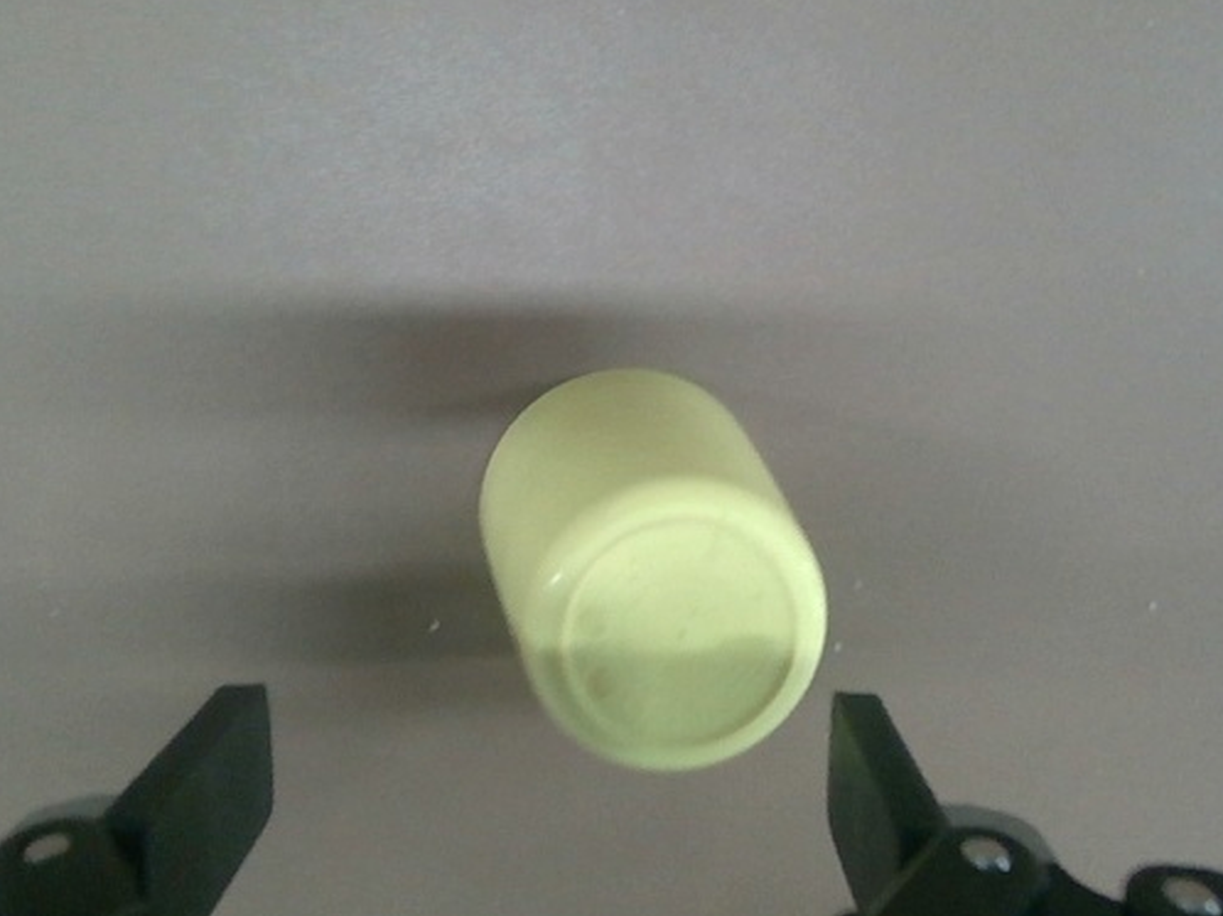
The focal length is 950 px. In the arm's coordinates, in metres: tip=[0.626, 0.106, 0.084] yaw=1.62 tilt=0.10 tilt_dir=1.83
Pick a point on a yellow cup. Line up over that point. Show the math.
Yellow cup: at (656, 575)
Going straight down, the gripper lands at: (558, 694)
Error right in the image ≈ 0.018 m
Error up in the image ≈ 0.021 m
Image right, in the arm's axes = (cos(yaw), sin(yaw)) = (cos(1.62), sin(1.62)) = (-0.049, 0.999)
Image up, in the arm's axes = (-sin(yaw), cos(yaw)) = (-0.999, -0.049)
Move = error right × image right + error up × image up = 0.018 × (-0.049, 0.999) + 0.021 × (-0.999, -0.049) = (-0.022, 0.017) m
New position = tip + move = (0.626, 0.106) + (-0.022, 0.017) = (0.604, 0.123) m
Distance to move = √((-0.022)² + 0.017²) = 0.028 m
Lined up to begin with (within 0.02 m)? 0.028 ≥ 0.02, so no
